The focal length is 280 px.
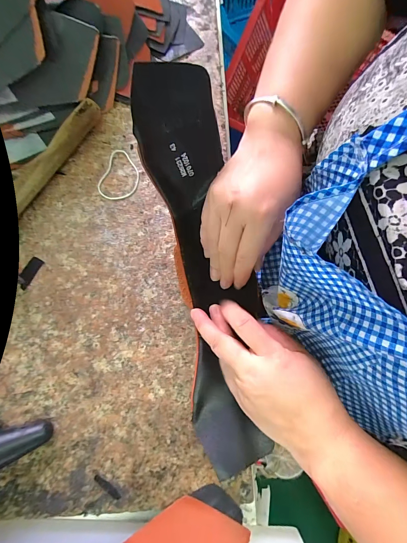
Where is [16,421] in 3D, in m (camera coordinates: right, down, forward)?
(-0.181, 0.145, 0.269)

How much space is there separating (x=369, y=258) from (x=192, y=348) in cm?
18.2

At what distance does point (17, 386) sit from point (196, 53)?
1.416 ft

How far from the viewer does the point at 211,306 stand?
0.283 metres

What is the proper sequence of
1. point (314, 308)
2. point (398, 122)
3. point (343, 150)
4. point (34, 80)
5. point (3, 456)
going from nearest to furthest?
point (398, 122)
point (343, 150)
point (314, 308)
point (3, 456)
point (34, 80)

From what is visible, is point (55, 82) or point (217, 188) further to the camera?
point (55, 82)

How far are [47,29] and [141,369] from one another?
34.1 centimetres

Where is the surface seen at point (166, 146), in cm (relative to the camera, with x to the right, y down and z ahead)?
(-3.2, -11.0, 24.4)

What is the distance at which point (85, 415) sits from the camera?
0.272 meters

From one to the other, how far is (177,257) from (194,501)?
0.761 feet

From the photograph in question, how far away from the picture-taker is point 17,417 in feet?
0.887

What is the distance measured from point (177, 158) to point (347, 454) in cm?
27.1

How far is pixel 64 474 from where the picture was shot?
0.861 feet

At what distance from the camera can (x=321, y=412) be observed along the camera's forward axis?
0.689ft

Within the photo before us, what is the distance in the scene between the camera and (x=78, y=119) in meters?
0.306

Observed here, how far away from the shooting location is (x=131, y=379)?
0.279 meters

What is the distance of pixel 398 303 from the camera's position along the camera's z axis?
6.41 inches

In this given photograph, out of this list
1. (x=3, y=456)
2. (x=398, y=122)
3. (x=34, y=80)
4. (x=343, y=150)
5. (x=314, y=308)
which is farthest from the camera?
(x=34, y=80)

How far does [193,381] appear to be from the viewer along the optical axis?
280 millimetres

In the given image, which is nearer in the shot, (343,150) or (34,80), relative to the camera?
(343,150)

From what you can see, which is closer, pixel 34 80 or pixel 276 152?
pixel 276 152

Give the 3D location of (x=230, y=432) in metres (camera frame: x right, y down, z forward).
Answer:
(0.025, 0.146, 0.252)

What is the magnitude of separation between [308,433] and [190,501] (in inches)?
5.46
